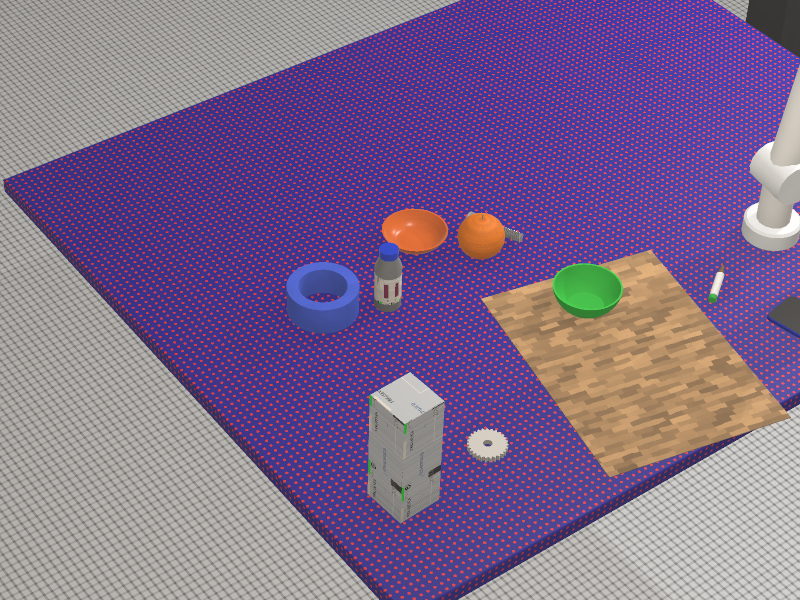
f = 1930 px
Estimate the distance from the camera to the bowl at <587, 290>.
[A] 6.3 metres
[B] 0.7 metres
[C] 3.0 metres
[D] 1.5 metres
C
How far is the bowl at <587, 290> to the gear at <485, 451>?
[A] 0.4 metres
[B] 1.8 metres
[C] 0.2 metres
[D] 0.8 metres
A
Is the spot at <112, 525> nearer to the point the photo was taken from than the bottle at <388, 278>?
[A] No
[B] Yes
A
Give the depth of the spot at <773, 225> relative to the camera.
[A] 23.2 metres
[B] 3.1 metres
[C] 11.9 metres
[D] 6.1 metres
B
